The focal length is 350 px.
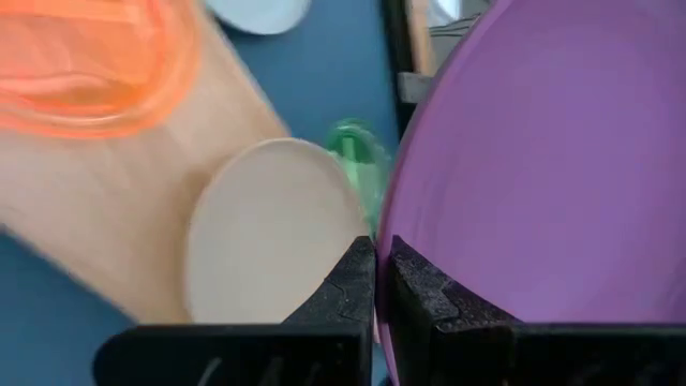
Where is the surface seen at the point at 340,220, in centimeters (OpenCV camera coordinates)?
(-0.6, 2.4, 35.5)

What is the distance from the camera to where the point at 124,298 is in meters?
0.215

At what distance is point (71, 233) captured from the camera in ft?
0.637

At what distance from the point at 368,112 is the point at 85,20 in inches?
14.26

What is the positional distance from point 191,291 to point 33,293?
8.7cm

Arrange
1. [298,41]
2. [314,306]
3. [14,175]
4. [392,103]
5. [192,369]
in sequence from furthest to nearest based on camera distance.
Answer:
[392,103]
[298,41]
[14,175]
[314,306]
[192,369]

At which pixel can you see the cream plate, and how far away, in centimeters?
(273, 229), 31.2 centimeters

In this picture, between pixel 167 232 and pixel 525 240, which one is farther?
pixel 167 232

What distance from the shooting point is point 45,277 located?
0.209 metres

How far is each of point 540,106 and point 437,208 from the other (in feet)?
0.160

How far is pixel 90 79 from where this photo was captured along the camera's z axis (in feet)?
0.672

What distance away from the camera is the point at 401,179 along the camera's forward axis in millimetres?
100

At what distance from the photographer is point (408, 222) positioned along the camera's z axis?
0.365 feet

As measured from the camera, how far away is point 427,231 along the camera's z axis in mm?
115

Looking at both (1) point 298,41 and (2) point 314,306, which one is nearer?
(2) point 314,306

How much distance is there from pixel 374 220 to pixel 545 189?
0.388 meters

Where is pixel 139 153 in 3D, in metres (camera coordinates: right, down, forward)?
(-0.135, -0.028, 0.226)

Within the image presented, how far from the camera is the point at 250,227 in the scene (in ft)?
0.959
